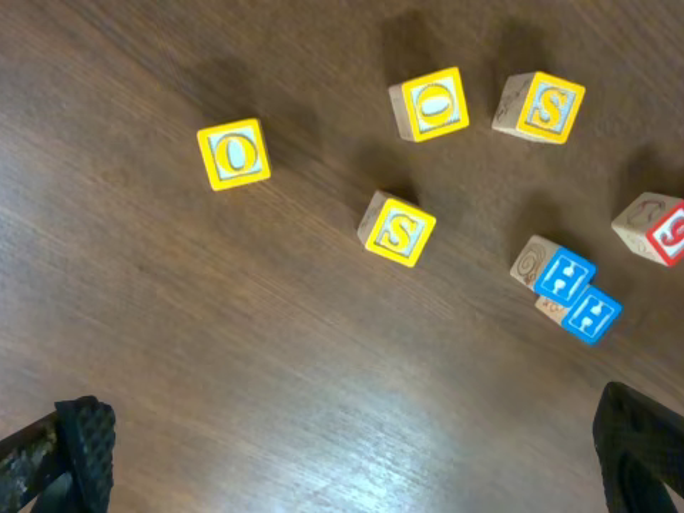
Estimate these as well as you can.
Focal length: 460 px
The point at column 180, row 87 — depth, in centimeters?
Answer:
~24.5 centimeters
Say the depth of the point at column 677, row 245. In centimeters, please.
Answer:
~27.5 centimeters
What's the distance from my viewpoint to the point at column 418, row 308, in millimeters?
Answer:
~300 millimeters
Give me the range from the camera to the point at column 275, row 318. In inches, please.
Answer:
~11.4 inches
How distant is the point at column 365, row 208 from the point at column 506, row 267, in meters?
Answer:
~0.101 meters
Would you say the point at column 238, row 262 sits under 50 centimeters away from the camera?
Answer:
yes
